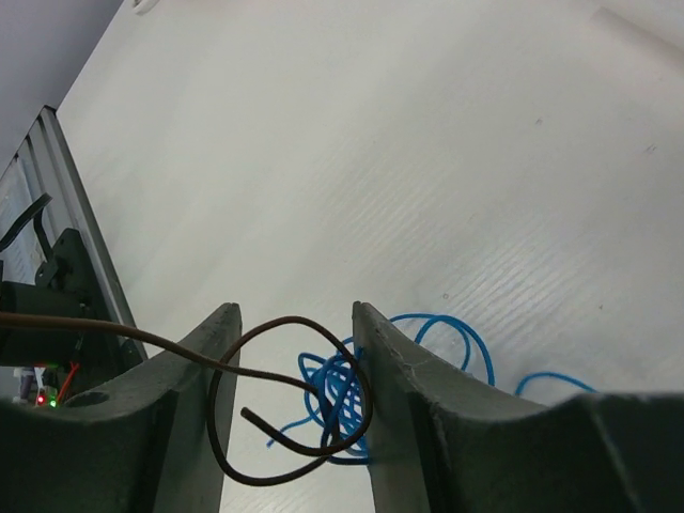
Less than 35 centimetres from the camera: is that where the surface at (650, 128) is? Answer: yes
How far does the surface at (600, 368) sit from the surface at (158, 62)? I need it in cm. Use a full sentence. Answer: The surface at (158, 62) and the surface at (600, 368) sit about 39.8 centimetres from each other.
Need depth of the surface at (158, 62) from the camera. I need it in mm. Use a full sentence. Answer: The camera is separated from the surface at (158, 62) by 395 millimetres.
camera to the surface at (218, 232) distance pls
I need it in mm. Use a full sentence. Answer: In this image, the depth of the surface at (218, 232) is roughly 305 millimetres.
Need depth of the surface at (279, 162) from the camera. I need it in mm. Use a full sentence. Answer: The distance between the lens and the surface at (279, 162) is 288 millimetres.
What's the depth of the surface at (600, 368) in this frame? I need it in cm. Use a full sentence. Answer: Measured from the camera, the surface at (600, 368) is 17.8 centimetres away.
